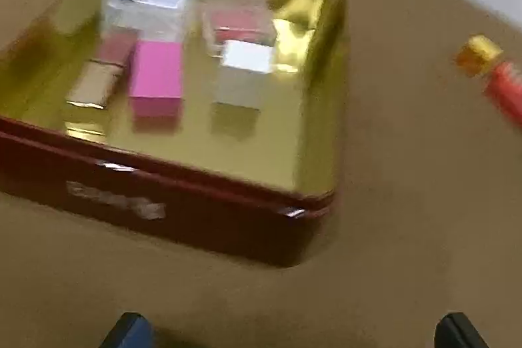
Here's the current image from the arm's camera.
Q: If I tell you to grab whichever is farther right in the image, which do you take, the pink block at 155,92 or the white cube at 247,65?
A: the white cube
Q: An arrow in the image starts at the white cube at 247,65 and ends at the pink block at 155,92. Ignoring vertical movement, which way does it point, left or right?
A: left
